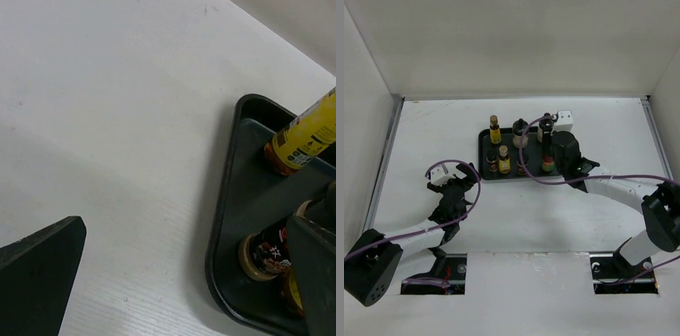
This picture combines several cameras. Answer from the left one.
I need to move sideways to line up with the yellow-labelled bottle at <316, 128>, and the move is one hundred fourteen millimetres to the right.
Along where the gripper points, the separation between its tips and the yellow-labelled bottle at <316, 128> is one hundred fifty-five millimetres.
